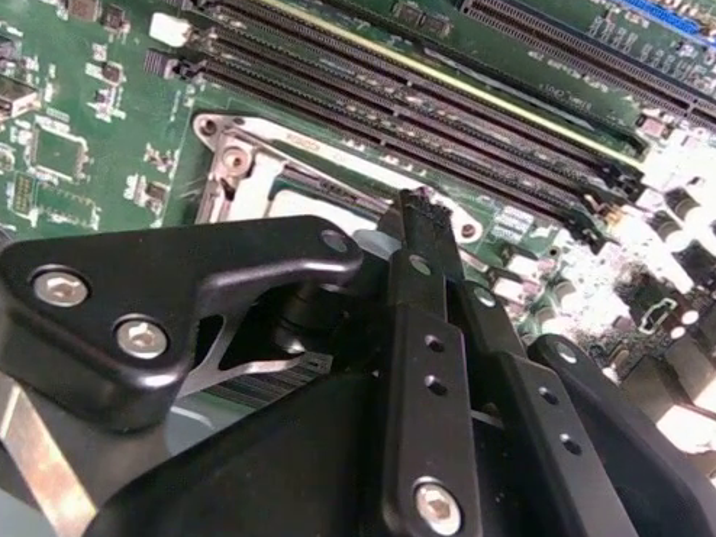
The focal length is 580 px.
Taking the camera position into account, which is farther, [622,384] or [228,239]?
[622,384]

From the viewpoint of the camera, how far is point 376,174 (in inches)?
7.51

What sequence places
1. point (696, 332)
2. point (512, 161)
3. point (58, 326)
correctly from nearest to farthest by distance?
point (58, 326) → point (512, 161) → point (696, 332)

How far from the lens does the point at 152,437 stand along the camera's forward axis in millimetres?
72

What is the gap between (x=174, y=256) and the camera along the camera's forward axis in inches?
3.50

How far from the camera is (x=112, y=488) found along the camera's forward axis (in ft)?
0.210

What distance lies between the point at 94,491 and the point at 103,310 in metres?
0.022

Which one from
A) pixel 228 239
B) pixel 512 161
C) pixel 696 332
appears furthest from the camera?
pixel 696 332

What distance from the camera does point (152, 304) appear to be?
78 millimetres

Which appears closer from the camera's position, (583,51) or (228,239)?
(228,239)

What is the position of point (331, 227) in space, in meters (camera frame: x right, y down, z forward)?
(-0.005, -0.008, 0.118)

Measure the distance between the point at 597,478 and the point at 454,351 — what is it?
0.092 ft

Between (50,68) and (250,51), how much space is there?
0.066 meters

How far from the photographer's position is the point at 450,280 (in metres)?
0.128

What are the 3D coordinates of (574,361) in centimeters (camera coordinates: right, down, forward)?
(4.5, 1.9, 11.7)

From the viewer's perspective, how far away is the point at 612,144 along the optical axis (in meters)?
0.162

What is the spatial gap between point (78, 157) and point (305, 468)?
0.543 feet

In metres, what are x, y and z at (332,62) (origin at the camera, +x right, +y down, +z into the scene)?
(-0.008, -0.062, 0.171)

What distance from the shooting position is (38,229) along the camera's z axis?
0.694ft

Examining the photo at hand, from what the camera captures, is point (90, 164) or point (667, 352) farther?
point (667, 352)

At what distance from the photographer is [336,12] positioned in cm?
16.3

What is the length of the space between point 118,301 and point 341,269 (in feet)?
0.141
